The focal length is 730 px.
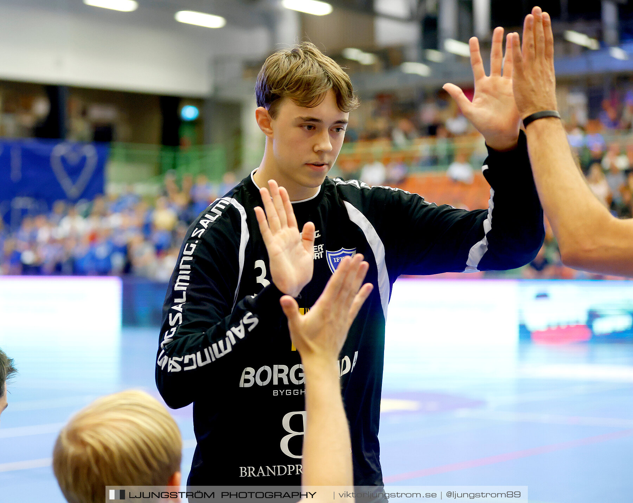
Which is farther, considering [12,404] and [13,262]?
[13,262]

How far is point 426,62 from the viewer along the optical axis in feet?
78.1

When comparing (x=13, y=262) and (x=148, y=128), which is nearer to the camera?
(x=13, y=262)

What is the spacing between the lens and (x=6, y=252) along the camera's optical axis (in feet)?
65.0

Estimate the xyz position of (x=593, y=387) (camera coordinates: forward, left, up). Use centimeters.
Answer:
(878, -332, -164)

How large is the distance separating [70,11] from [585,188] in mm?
26105

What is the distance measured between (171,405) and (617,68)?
20.4m

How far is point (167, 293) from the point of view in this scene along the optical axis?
7.07ft

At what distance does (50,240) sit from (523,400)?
14.9m

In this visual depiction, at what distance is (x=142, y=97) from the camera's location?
28.1m

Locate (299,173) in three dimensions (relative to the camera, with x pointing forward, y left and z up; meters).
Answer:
(2.31, 0.05, 0.25)

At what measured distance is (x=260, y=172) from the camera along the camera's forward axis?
2.45 meters

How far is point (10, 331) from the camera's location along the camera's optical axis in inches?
508

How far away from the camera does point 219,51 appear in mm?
27781

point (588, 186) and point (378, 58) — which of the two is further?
point (378, 58)

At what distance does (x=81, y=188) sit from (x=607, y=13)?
662 inches

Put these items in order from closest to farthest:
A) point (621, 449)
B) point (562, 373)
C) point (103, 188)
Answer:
1. point (621, 449)
2. point (562, 373)
3. point (103, 188)

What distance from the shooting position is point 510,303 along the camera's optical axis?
1034 cm

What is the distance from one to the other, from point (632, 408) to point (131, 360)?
21.5 ft

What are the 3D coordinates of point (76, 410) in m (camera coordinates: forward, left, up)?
(7.62, 2.49, -1.65)

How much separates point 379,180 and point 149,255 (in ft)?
19.6

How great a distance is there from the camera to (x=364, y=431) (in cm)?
229

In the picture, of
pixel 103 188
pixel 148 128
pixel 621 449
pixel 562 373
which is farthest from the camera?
pixel 148 128
